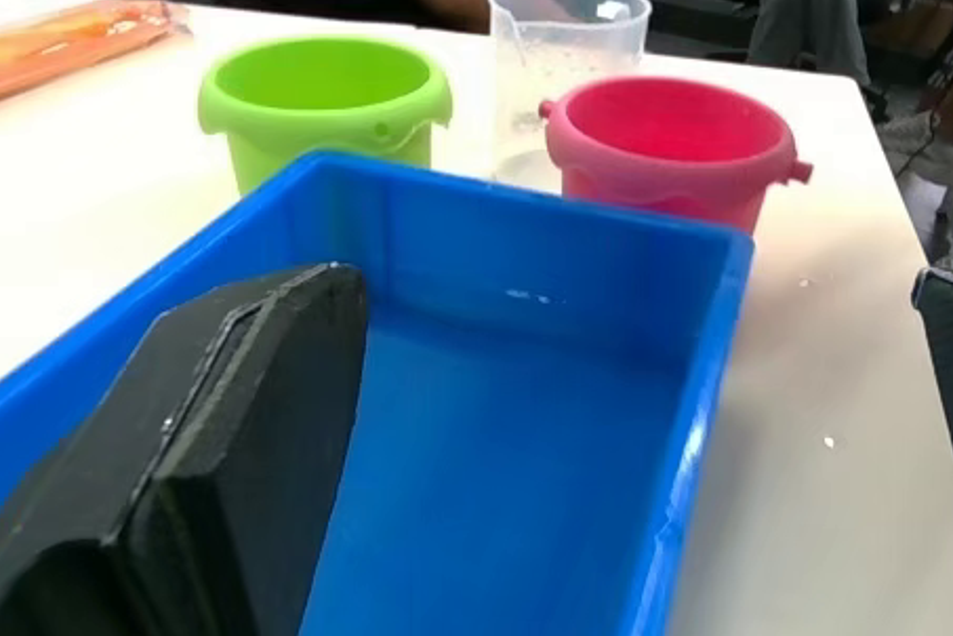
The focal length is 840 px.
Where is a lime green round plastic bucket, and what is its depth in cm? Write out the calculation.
Pixel: (291, 114)
Endpoints: (200, 125), (450, 88)
Size in the image = sqrt((450 - 200)^2 + (125 - 88)^2) = 253 px
True size: about 11.6 cm
Distance = focal length * true size / size in the image = 840 * 11.6 / 253 = 38.5 cm
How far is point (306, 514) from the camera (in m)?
0.076
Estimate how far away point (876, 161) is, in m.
0.599
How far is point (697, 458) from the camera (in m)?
0.225
